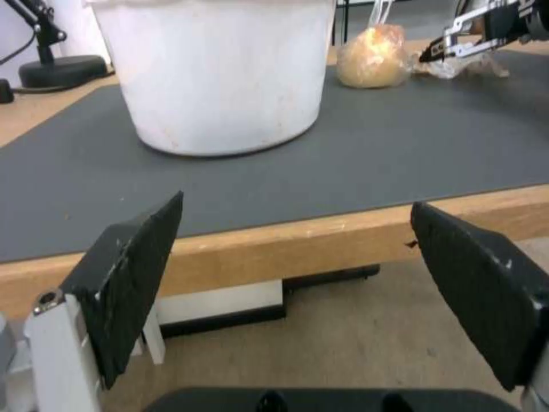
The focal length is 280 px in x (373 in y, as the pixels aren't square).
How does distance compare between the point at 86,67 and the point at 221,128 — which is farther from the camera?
the point at 86,67

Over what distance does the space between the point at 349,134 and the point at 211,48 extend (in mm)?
133

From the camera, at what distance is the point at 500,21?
321 mm

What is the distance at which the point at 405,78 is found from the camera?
37.0 centimetres

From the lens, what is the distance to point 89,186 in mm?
201

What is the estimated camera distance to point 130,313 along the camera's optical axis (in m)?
0.082

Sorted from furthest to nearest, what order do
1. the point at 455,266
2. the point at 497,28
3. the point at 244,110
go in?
the point at 497,28 > the point at 244,110 > the point at 455,266

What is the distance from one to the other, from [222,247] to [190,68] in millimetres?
97

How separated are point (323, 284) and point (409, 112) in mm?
989

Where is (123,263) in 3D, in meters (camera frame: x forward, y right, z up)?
(0.079, -0.043, -0.013)

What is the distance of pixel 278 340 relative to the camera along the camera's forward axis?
102.9 centimetres

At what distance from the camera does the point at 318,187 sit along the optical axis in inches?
7.33

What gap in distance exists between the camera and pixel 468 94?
0.327m

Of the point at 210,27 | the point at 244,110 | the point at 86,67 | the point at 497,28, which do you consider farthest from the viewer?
the point at 86,67

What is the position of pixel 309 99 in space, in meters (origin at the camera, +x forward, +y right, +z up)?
(0.232, 0.030, 0.066)

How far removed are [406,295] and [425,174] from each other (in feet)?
3.589

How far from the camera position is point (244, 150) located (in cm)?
22.0

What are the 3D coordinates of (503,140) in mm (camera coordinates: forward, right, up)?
(227, 190, 40)

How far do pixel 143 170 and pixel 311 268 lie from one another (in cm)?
14.1

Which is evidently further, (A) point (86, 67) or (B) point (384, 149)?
(A) point (86, 67)

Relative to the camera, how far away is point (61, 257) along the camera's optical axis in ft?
0.486

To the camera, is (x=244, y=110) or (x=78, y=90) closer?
(x=244, y=110)

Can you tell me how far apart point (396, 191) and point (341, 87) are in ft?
0.749
